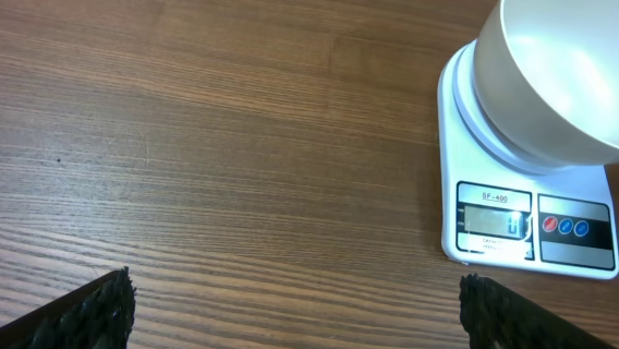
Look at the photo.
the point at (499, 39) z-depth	23.7 centimetres
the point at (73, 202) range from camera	24.9 centimetres
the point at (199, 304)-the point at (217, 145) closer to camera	The point at (199, 304)
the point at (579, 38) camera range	31.6 centimetres
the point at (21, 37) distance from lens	28.6 centimetres
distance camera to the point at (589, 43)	31.4 centimetres
